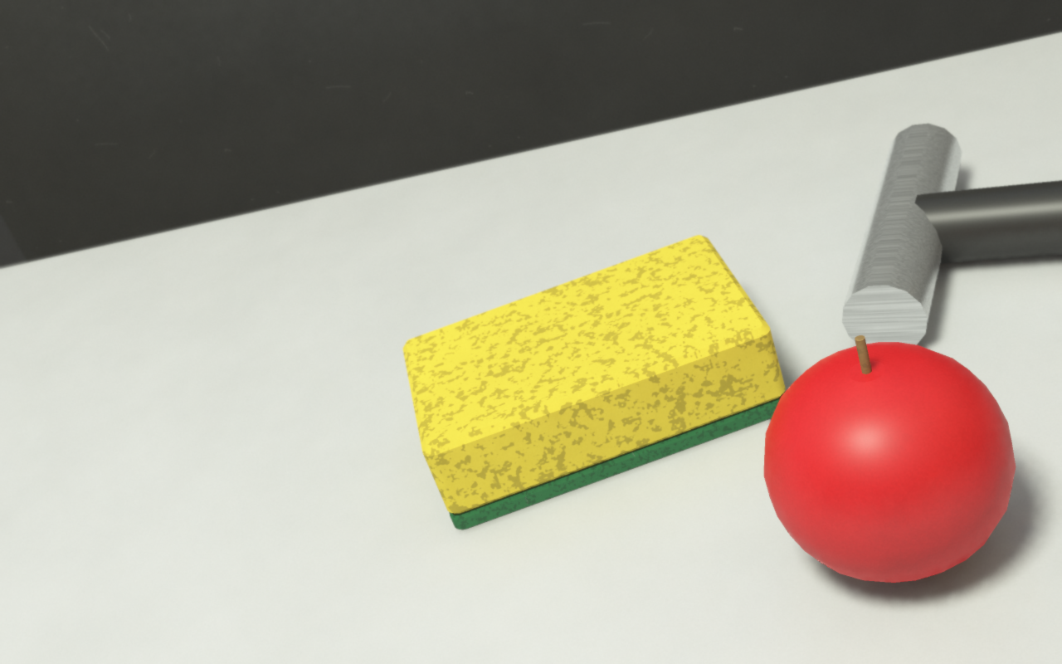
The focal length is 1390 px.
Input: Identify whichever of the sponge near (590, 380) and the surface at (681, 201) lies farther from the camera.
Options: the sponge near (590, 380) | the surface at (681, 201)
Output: the surface at (681, 201)
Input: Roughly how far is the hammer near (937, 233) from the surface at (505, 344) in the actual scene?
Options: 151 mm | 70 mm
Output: 151 mm
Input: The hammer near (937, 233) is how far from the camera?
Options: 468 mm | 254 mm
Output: 468 mm
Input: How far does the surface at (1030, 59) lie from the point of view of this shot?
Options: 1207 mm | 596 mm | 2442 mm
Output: 596 mm
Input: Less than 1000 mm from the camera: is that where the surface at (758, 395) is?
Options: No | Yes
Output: Yes
